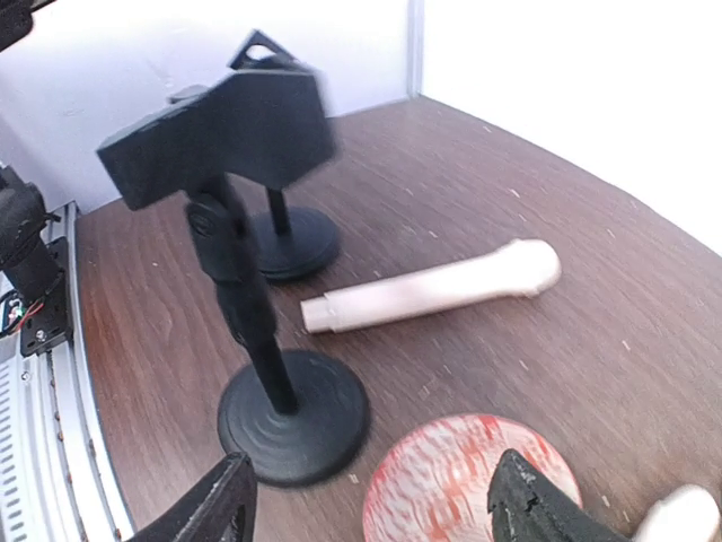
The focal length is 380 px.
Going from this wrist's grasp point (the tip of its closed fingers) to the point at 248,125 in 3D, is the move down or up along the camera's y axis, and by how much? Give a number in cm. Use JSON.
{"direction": "up", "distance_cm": 9.3}

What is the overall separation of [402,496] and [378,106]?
2.227 ft

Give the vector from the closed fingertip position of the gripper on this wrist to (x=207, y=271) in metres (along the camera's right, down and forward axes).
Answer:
(-0.065, -0.053, 0.052)

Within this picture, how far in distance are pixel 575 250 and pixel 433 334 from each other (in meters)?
0.21

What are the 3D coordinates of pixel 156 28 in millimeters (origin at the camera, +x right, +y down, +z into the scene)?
(-314, -357, 434)

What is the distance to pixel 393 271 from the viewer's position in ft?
1.22

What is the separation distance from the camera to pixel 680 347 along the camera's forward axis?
287mm

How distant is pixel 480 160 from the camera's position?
0.54 m

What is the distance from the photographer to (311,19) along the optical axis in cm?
57.8

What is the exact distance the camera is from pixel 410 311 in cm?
31.2

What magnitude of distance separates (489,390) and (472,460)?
0.07m

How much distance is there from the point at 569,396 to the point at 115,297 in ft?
1.45

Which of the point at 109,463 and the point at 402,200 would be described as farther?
the point at 402,200

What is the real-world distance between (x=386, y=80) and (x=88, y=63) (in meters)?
0.58

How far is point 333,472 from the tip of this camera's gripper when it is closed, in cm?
15.8

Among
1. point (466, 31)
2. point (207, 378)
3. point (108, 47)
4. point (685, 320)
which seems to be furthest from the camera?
point (466, 31)

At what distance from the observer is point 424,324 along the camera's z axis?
323 millimetres

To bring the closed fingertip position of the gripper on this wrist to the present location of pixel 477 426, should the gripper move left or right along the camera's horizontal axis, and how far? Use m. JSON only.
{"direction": "right", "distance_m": 0.062}

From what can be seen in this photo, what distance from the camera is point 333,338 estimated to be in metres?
0.31

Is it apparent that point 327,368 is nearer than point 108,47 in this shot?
Yes

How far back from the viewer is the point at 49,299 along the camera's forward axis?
32.7 cm

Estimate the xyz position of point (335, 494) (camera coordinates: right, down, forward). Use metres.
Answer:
(-0.020, 0.147, 0.220)

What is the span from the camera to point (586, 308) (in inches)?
12.99

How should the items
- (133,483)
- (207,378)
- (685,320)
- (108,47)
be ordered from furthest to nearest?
(108,47) → (685,320) → (207,378) → (133,483)

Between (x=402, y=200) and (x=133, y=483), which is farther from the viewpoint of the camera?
(x=402, y=200)

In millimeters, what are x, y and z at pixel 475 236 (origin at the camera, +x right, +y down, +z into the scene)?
(120, -35, 409)

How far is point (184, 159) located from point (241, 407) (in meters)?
0.20
